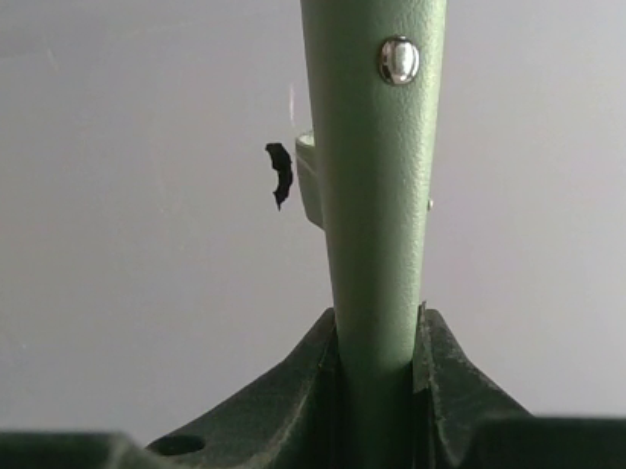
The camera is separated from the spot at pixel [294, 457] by 6.7 cm.
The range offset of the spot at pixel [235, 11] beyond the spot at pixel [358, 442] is 52.5 cm.
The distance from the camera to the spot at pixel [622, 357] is 68.1 cm.
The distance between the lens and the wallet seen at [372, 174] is 10.0 cm.
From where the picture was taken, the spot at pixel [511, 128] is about 63.8 cm away.
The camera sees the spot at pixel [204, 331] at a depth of 67.1 cm.
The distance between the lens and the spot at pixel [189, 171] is 65.5 cm.
